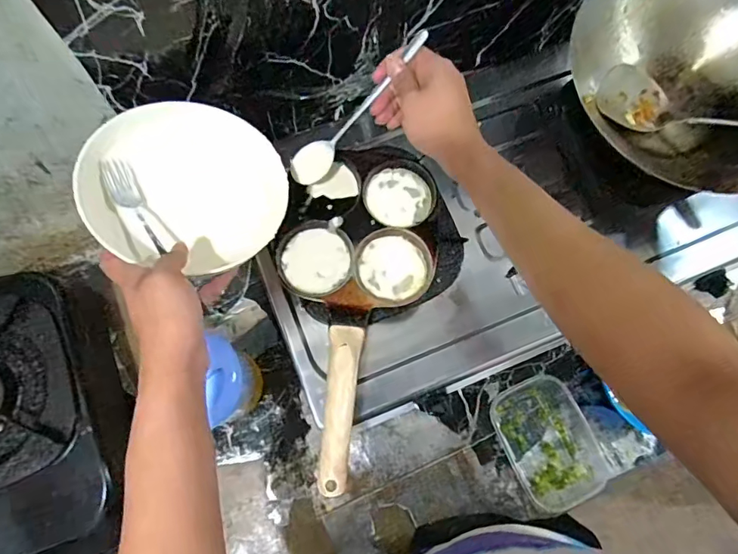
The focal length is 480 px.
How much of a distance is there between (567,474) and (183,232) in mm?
579

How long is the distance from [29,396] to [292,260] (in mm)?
347

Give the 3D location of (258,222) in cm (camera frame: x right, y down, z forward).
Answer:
(-11.3, -5.6, 48.7)

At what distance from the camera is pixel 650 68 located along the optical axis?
64.6 cm

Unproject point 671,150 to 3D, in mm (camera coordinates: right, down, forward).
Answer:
(392, -164, 617)

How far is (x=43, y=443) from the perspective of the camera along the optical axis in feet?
1.738

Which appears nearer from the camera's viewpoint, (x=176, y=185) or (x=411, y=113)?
(x=411, y=113)

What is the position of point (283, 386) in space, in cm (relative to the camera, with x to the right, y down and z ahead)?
(-12.1, 15.5, 67.5)

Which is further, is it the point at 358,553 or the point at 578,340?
the point at 358,553

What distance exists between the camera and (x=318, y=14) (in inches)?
19.68

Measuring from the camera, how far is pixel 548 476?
0.640m

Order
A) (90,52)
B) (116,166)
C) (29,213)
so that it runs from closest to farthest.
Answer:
1. (90,52)
2. (116,166)
3. (29,213)

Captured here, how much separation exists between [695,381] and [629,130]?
0.413 meters

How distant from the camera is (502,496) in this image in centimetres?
64.0

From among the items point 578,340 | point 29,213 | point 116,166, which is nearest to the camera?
point 578,340

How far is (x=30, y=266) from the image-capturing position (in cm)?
68.4

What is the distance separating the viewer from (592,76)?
0.587m

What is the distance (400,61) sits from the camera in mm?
470

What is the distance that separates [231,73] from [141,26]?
106 mm

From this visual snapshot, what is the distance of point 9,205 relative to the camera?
56.5 cm

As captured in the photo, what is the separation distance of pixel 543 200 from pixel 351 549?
50.6 centimetres

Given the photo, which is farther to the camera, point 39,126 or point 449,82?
point 39,126

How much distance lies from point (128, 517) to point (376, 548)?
0.397m
